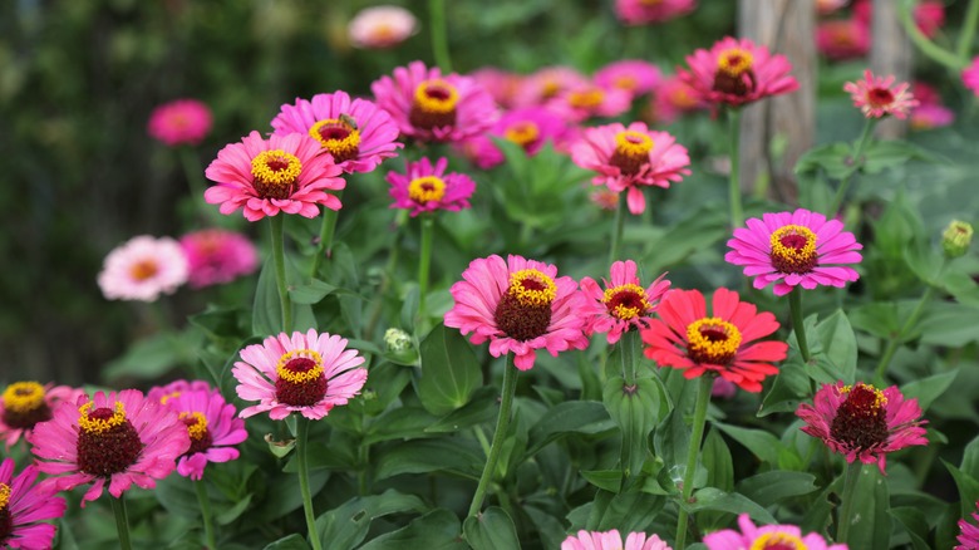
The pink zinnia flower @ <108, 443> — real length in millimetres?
64
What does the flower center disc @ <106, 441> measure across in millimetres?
25
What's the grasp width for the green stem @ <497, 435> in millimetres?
5
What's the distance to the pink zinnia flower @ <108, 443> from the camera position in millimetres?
631
